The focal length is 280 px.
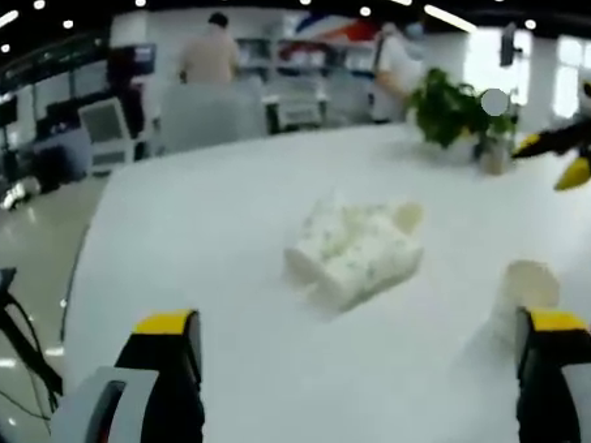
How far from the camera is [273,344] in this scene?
287 mm

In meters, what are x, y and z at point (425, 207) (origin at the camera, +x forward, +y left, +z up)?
(0.543, -0.275, 0.026)

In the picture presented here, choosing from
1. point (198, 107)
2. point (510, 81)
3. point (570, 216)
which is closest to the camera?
point (570, 216)

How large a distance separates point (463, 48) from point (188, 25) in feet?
18.51

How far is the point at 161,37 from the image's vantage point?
145.11 inches

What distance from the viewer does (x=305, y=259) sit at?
0.35 metres

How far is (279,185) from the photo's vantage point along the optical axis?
26.60 inches

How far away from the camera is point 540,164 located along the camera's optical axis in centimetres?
81.7

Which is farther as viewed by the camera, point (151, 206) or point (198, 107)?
point (198, 107)

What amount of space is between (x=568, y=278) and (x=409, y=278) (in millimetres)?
291

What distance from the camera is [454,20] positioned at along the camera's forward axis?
152.08 inches

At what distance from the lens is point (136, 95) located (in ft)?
5.23

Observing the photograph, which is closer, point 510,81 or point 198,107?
point 198,107

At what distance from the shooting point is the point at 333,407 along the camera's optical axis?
0.22 m

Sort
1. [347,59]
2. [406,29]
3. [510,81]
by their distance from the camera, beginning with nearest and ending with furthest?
[406,29] → [510,81] → [347,59]

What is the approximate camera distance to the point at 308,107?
116.27 inches

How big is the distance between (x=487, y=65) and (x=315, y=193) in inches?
231.69

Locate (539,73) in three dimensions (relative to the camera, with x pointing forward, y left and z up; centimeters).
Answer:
(307.0, -437.8, 270.0)

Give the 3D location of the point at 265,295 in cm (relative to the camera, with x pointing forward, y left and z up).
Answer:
(35.8, 4.2, -9.7)

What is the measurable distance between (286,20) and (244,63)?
4.156 feet

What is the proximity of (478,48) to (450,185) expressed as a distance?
5847mm

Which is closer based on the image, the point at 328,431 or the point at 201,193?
the point at 328,431

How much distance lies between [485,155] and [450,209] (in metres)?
0.38
